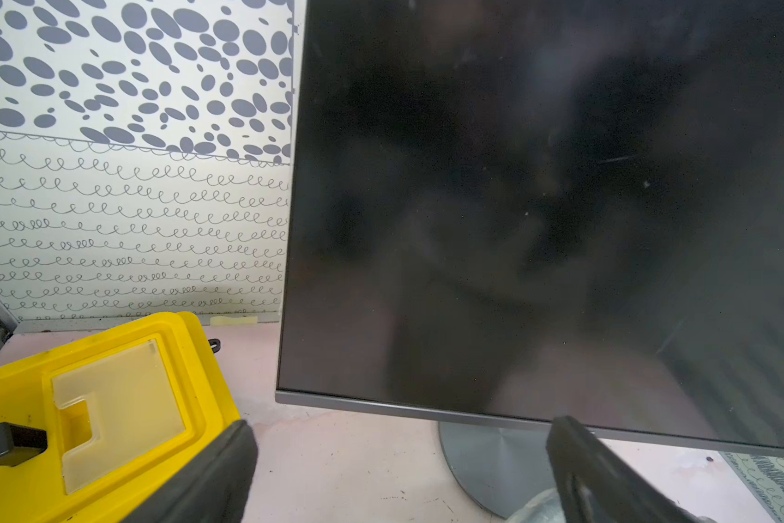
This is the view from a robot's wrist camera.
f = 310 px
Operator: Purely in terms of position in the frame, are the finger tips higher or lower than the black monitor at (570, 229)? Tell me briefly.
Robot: The finger tips are lower in the frame.
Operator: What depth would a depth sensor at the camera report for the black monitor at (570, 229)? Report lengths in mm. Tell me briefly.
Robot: Somewhere near 178 millimetres.
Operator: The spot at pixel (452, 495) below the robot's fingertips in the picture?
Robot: Yes.
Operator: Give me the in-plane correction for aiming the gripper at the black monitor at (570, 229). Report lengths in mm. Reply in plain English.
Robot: 96 millimetres right and 22 millimetres up to line up with the black monitor at (570, 229).
